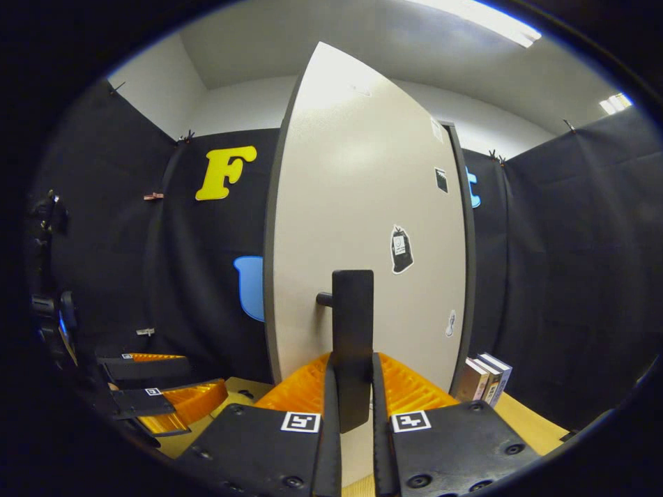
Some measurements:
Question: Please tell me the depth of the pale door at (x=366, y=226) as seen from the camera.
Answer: 17.9 cm.

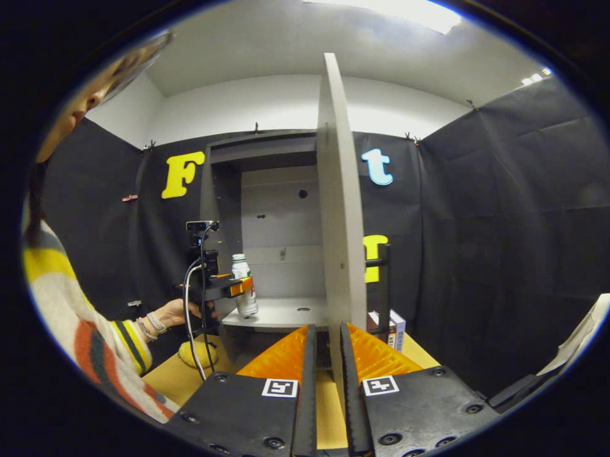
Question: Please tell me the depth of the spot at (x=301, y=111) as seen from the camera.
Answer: 119.0 cm.

